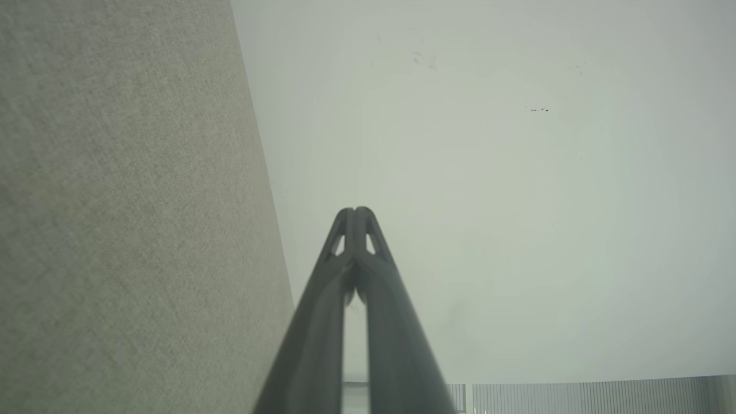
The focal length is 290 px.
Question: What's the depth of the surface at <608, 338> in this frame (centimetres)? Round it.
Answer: About 87 cm.

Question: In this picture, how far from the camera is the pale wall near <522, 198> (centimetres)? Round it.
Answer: I'd say 65 cm.

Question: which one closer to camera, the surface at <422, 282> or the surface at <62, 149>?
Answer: The surface at <62, 149>, it seems.

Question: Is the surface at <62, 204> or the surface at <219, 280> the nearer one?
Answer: Should be the surface at <62, 204>.

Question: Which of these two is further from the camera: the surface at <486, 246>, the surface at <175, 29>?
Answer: The surface at <486, 246>, by depth.

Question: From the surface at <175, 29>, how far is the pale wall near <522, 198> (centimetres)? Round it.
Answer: 66 cm or so.

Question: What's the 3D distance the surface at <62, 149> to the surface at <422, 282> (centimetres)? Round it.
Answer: That's roughly 79 cm.

